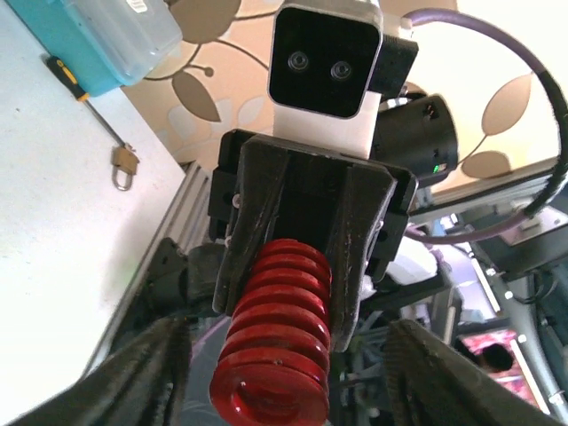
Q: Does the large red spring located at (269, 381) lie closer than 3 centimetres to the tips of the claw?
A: yes
